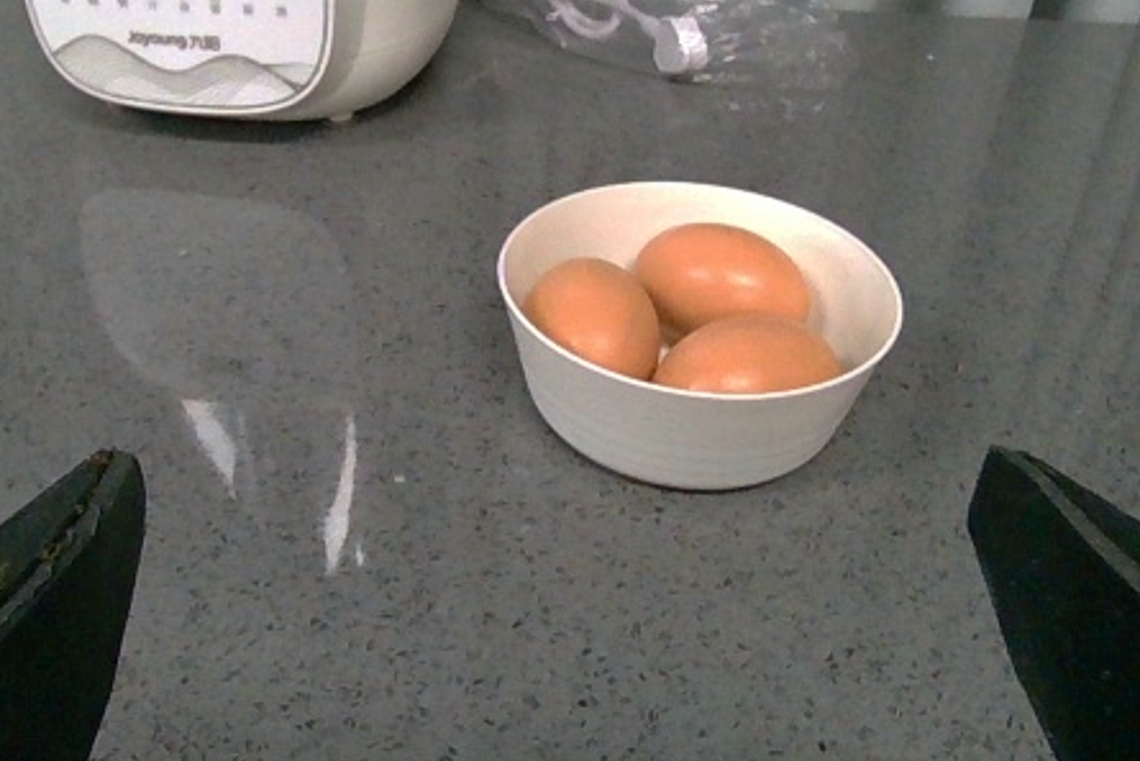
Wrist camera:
Query: How wide does the bowl measure? Round it.
Result: 11 centimeters
Query: Tell me how far into the scene the bowl sits, measured from the camera. Round it.
Result: 27 centimeters
